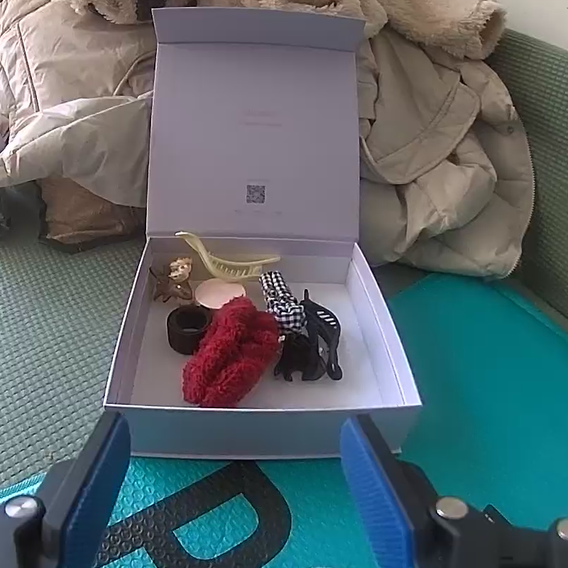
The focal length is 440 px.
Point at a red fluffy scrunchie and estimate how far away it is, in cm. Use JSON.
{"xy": [238, 347], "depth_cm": 32.9}
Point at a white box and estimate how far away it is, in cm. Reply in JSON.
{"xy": [255, 91], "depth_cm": 43.7}
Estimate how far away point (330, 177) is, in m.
0.447
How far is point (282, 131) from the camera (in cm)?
44.1
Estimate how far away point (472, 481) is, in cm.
30.2
